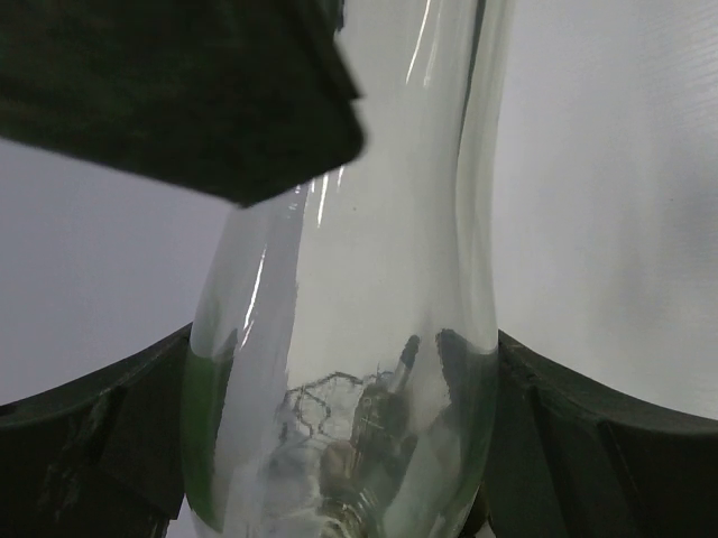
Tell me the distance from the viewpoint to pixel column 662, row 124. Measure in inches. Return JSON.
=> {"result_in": 10.6}
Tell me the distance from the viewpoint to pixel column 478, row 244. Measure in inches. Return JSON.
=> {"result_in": 15.3}
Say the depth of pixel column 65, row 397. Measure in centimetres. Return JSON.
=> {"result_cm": 8.5}
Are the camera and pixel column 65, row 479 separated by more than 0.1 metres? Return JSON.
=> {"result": false}
